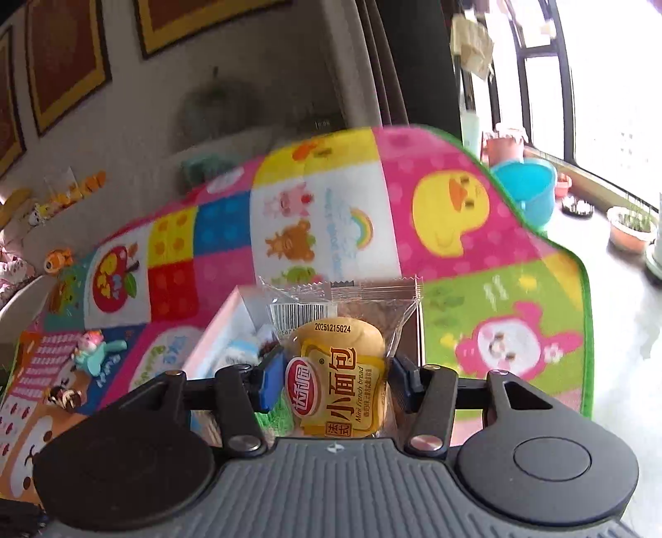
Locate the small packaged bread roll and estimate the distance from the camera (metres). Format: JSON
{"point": [340, 385], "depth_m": 0.115}
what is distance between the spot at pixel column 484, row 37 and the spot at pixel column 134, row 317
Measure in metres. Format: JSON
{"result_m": 1.561}
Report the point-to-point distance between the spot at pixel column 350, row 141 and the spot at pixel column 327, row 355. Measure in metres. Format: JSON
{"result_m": 0.437}
